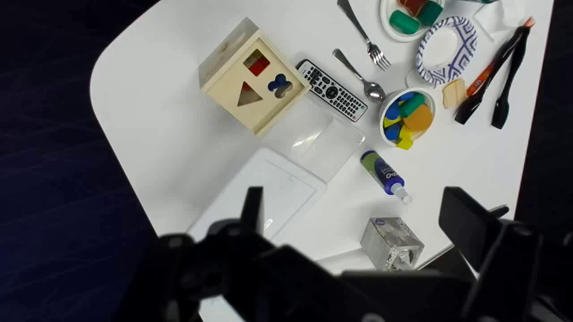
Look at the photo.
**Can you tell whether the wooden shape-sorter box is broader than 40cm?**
no

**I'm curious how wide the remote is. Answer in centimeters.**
4.9

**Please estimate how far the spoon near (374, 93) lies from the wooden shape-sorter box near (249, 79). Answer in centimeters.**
33.9

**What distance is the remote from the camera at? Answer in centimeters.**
72.5

